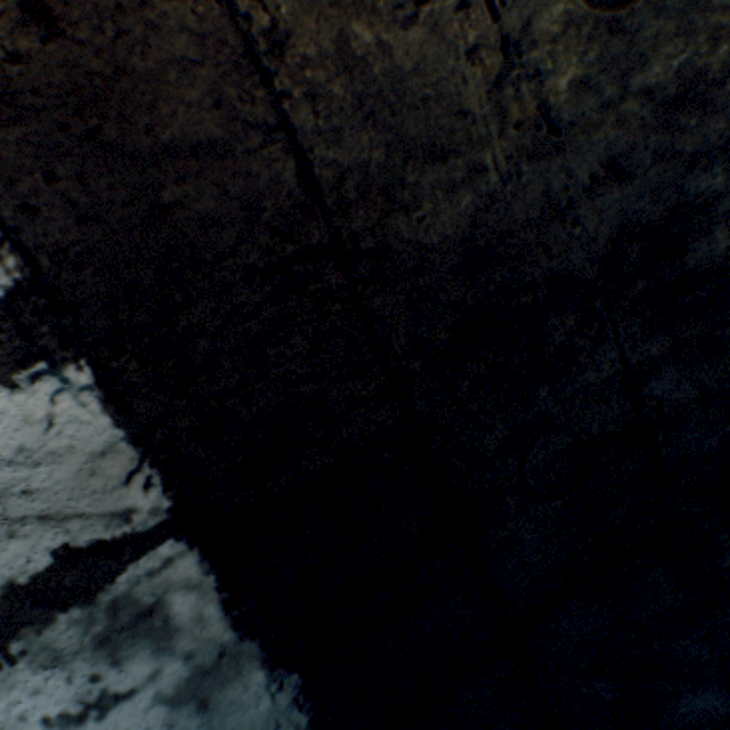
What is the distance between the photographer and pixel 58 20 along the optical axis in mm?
727

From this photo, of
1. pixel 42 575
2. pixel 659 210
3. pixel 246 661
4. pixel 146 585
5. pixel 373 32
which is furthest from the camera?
pixel 659 210

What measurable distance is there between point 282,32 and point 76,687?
0.80 metres

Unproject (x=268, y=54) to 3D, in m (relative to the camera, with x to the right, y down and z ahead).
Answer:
(-0.11, -0.35, 0.82)

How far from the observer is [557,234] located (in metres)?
0.94

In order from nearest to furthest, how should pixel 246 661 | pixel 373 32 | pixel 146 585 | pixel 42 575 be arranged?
pixel 42 575
pixel 146 585
pixel 246 661
pixel 373 32

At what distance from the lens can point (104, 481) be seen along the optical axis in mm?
718

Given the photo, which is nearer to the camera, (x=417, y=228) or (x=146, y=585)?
(x=146, y=585)

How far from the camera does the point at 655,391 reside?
992 millimetres

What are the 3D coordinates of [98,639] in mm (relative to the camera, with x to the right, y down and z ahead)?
(-311, 323, 703)

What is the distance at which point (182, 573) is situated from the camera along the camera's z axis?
2.47 ft

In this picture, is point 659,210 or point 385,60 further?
point 659,210

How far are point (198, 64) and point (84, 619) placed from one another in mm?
645

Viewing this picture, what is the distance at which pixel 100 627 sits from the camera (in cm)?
70

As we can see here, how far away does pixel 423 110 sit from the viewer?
2.89 ft

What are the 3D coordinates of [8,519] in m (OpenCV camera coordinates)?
(-0.38, 0.17, 0.67)

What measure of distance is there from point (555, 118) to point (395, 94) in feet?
0.72

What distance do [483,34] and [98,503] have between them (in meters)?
0.75

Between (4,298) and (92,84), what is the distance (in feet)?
0.81

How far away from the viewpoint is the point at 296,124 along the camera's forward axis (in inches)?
32.7

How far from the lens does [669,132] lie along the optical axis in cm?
92

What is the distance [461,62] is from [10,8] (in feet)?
1.68

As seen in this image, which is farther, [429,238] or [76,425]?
[429,238]
